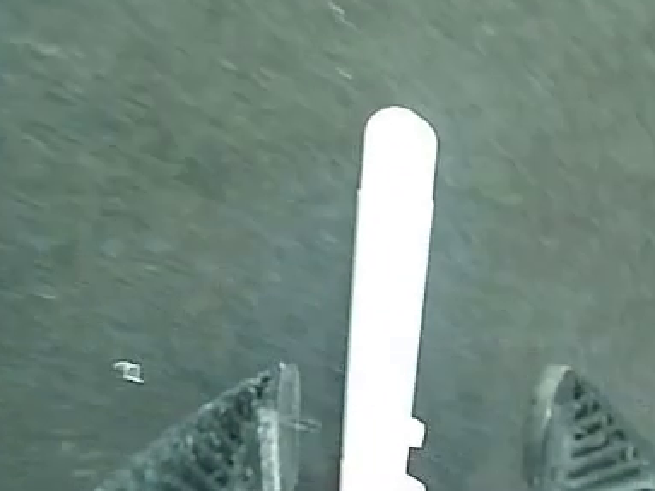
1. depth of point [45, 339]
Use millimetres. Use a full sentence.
Point [45, 339] is at a depth of 162 mm.
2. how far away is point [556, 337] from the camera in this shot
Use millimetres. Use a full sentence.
Seen from the camera, point [556, 337] lies at a depth of 161 mm.
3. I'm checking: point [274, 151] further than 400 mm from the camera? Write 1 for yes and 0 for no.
0
